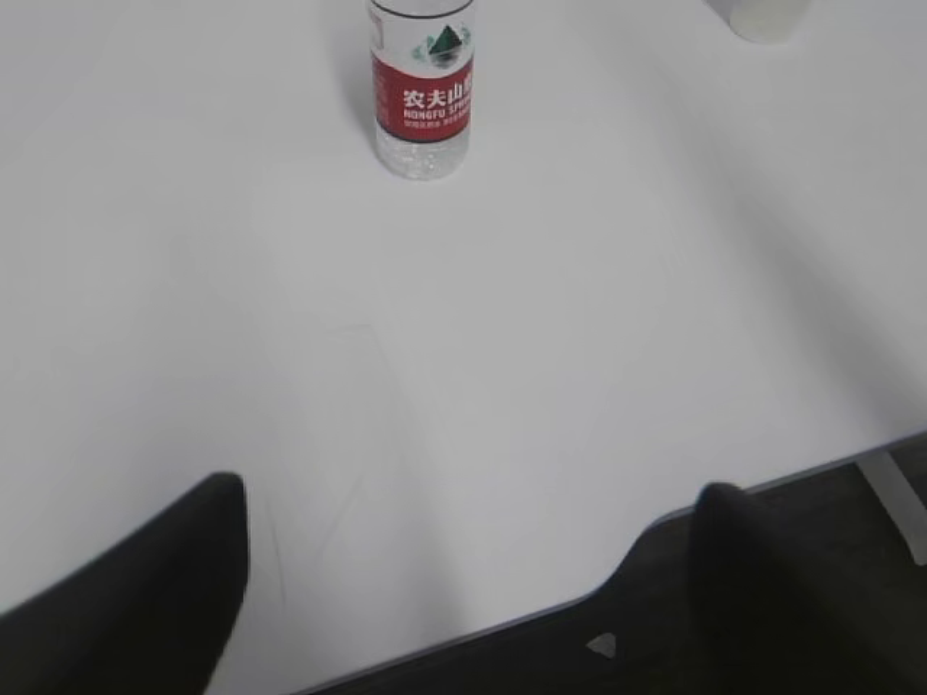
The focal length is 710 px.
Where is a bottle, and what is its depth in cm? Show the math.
Pixel: (422, 94)
Edge pixels: (372, 90), (471, 90)
Span in pixels = 471 - 372 = 99 px
True span: about 6.1 cm
Depth = focal length * true span / span in pixels = 710 * 6.1 / 99 = 43.7 cm
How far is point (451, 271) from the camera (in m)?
0.435
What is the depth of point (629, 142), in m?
0.506
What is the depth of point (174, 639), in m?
0.087
